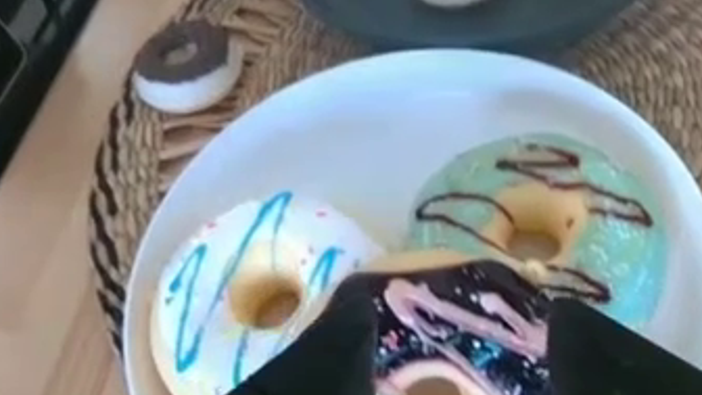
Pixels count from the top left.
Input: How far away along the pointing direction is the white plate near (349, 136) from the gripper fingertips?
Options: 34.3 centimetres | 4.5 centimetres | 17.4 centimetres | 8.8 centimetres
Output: 17.4 centimetres
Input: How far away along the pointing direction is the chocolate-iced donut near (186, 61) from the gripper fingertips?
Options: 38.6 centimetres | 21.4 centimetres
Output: 21.4 centimetres
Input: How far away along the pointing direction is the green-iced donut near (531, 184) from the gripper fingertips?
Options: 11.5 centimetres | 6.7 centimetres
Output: 11.5 centimetres
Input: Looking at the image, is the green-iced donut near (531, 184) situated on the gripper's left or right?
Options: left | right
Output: right
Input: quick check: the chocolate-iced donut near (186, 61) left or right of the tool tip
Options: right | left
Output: left
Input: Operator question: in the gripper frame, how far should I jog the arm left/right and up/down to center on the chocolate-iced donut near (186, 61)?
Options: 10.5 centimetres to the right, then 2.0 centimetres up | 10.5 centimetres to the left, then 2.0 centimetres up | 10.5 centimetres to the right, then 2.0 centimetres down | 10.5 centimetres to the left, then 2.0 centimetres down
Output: 10.5 centimetres to the left, then 2.0 centimetres up
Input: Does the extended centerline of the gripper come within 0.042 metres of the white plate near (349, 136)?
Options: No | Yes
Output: Yes
